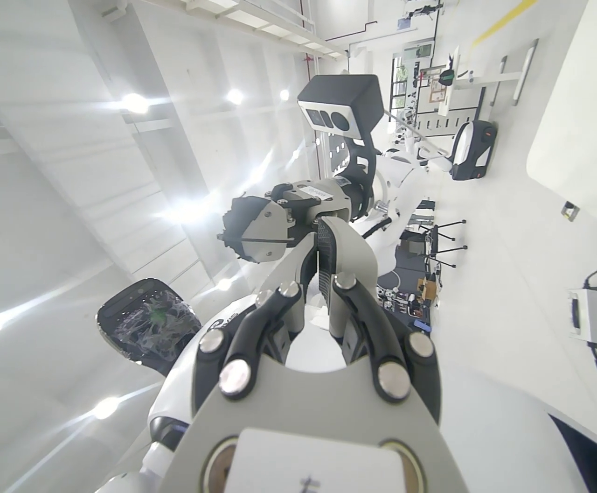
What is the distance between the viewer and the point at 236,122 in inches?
201.57

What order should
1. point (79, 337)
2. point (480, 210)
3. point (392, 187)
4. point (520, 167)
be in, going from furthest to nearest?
point (79, 337) → point (480, 210) → point (520, 167) → point (392, 187)

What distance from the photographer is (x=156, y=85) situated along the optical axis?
3.87m

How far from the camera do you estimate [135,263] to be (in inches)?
149.64

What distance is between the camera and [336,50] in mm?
6567

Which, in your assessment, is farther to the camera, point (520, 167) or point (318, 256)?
point (520, 167)

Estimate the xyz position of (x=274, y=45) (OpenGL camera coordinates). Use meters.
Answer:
(-1.199, 5.222, -5.854)

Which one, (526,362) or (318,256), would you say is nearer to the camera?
(318,256)

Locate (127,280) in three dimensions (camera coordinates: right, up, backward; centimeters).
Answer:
(-336.7, -88.4, -369.4)

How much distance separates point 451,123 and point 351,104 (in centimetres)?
355.7

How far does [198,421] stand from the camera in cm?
4.9

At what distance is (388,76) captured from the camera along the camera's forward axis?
21.013ft

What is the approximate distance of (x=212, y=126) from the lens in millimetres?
4673

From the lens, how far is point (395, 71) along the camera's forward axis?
6074mm

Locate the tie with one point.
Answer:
(257, 240)

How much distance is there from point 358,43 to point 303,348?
336.13 inches

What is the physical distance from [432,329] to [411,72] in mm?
6764

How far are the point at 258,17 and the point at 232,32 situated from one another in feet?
2.33
